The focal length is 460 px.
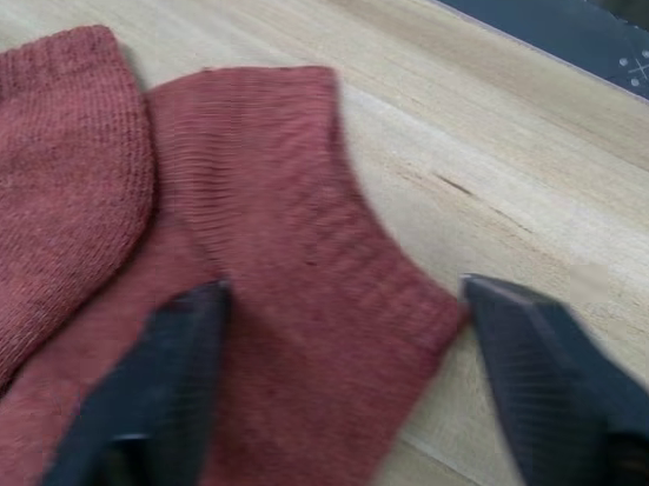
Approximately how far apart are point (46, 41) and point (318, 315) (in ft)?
0.338

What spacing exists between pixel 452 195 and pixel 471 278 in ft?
0.097

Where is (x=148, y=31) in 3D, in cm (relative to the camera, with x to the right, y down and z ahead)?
(-4.9, -6.0, 12.8)

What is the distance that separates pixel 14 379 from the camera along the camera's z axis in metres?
0.094

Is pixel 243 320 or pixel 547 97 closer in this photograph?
pixel 243 320

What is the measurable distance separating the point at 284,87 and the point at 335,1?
3.3cm

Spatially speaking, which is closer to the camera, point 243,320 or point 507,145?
point 243,320

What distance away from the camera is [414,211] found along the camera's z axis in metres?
0.119

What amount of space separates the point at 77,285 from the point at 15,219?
2.4 cm

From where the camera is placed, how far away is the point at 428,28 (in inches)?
5.19

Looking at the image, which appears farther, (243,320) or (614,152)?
(614,152)

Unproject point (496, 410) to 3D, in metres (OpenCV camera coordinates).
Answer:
(0.032, 0.031, 0.086)

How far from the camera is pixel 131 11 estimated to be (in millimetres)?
129

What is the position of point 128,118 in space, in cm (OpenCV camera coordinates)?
(-4.7, -3.0, 11.0)

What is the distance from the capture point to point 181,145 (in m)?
0.110

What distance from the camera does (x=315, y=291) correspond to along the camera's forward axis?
0.100m

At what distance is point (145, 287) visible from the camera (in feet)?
0.336

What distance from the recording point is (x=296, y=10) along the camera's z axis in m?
0.131

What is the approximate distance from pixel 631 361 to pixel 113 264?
124mm

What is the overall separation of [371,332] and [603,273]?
6.4cm

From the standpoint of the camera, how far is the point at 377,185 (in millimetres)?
120
